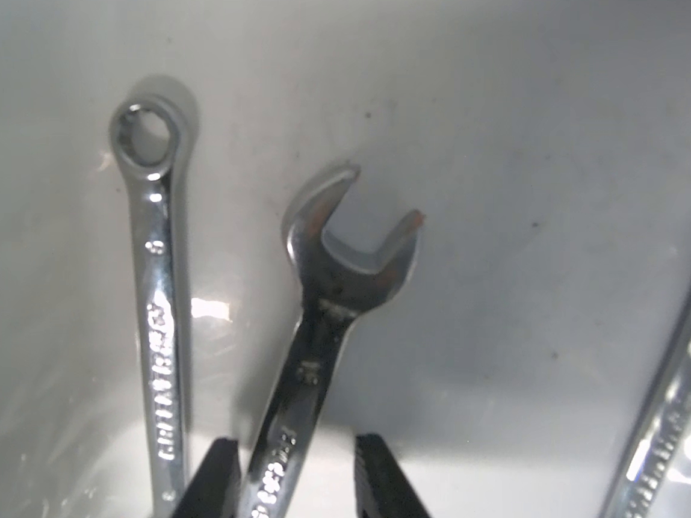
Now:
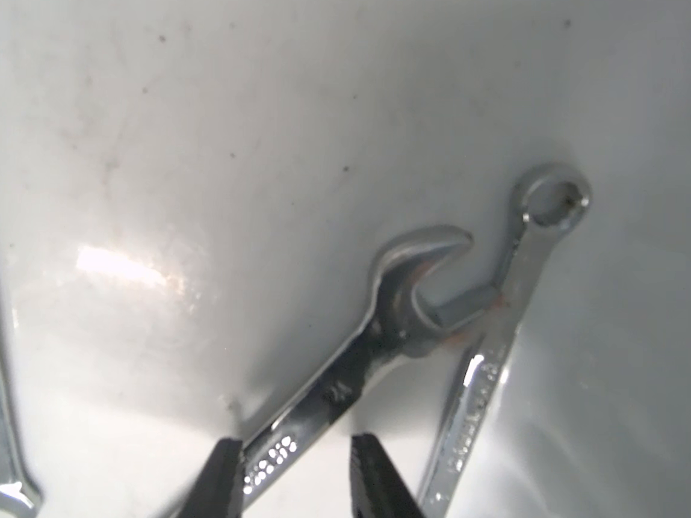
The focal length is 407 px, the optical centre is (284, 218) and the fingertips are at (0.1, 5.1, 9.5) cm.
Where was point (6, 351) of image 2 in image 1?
[190, 401]
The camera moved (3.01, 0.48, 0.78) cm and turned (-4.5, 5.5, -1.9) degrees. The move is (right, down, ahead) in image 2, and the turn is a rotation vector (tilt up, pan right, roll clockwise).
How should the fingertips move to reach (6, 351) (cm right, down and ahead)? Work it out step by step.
Match in image 1: (190, 401)
Lens distortion: small
Corrected for the turn = (190, 401) rotated by (4.5, -5.5, 1.9) degrees = (146, 364)
Shift in x = 146 − 6 = 140 px
Pixels from centre = 146 − 284 = -138 px
Depth = (focal length × move right − pixels from centre × move ahead) ÷ shift = (407 × 3.01 − (-138) × 0.78) ÷ 140 = (1225.07 − (-107.64)) ÷ 140 = 1332.71 ÷ 140 = 9.5 cm
Right of the camera ≈ -6.6 cm
Down from the camera ≈ 2.9 cm
Offset = (right, down, depth) − fingertips = (-6.6, 2.9, 9.5) − (0.1, 5.1, 9.5) = (-6.7, -2.2, 0.0) cm
Between the fingers? no
